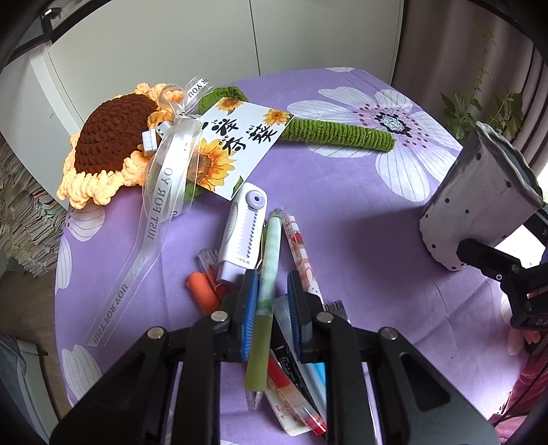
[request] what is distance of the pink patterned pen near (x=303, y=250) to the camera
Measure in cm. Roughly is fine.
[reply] It's 14 centimetres away.
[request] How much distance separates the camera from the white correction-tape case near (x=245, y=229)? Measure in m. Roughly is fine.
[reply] Close to 0.14 metres.
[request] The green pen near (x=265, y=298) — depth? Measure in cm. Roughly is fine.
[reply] That's 11 centimetres.
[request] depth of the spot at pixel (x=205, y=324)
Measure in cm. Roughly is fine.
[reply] Somewhere near 7 centimetres.
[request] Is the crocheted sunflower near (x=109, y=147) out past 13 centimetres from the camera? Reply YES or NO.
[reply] YES
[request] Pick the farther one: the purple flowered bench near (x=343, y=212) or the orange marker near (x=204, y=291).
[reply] It's the purple flowered bench.
